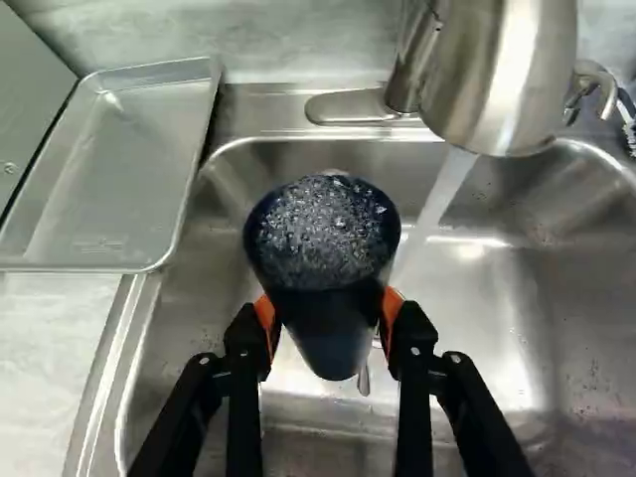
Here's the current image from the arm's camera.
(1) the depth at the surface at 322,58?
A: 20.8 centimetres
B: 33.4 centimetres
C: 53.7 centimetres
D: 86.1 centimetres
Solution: B
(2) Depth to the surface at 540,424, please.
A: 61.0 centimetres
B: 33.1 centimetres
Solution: B
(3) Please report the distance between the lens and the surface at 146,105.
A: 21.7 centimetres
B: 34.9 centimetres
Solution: B
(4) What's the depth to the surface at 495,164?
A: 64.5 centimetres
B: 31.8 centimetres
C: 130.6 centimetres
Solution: B
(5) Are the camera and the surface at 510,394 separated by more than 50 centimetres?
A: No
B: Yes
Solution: A
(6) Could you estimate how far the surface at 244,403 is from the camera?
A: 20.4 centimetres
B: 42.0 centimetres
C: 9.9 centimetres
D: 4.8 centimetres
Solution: C
